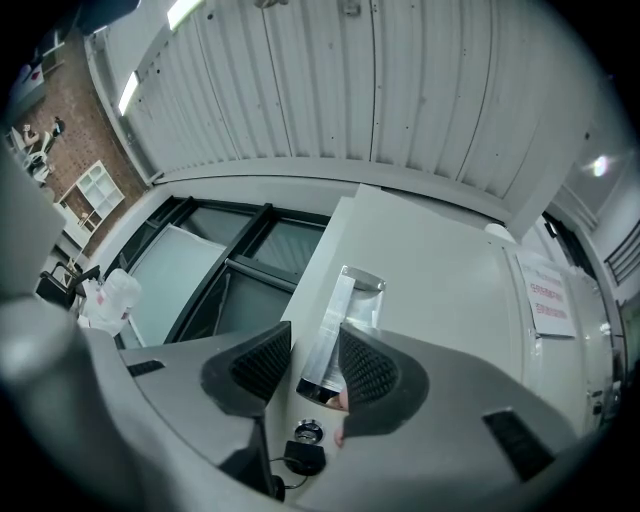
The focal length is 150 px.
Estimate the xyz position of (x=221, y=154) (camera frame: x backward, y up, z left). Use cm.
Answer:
(-152.4, 120.5, 120.9)

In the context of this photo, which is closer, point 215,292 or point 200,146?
point 215,292

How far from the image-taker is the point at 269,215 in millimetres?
1505

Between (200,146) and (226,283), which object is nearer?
(226,283)

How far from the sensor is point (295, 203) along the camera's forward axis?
137.7 centimetres

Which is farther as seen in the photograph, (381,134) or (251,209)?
(251,209)

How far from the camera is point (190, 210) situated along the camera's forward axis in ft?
6.645

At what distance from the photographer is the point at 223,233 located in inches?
61.64

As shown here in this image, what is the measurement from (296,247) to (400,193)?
3.193 ft

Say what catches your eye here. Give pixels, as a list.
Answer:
- shiny flat metal handle (335,321)
- black key tag (298,455)

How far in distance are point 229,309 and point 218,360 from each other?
1199 mm

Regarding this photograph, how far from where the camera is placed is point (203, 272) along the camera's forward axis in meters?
1.175

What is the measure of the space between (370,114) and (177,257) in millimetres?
2262

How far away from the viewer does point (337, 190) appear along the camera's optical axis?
1101 millimetres

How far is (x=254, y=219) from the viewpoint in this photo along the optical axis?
4.452 feet

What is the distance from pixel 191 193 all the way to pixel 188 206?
224 mm

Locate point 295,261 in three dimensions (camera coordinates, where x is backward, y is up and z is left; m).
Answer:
(-1.269, -0.097, 0.188)

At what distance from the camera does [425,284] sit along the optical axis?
6.07 inches
